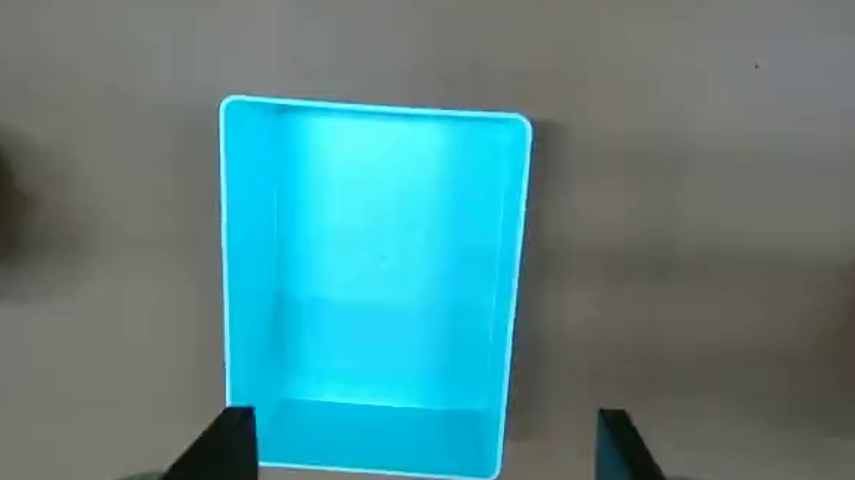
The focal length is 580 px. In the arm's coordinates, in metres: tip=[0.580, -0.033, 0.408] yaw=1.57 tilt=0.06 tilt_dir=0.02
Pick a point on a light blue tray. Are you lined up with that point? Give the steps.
Light blue tray: pixel (373, 219)
Going straight down, the gripper lands at: (458, 203)
Offset right in the image ≈ -0.082 m
Offset up in the image ≈ -0.014 m
Image right, in the arm's axes = (cos(yaw), sin(yaw)) = (cos(1.57), sin(1.57)) = (0.001, 1.000)
Image up, in the arm's axes = (-sin(yaw), cos(yaw)) = (-1.000, 0.001)
Move = offset right × image right + offset up × image up = -0.082 × (0.001, 1.000) + (-0.014) × (-1.000, 0.001) = (0.014, -0.082) m
New position = tip + move = (0.580, -0.033) + (0.014, -0.082) = (0.594, -0.115) m
Distance to move = √(0.014² + (-0.082)²) = 0.083 m
Lined up (within 0.02 m)? 0.083 ≥ 0.02, so no
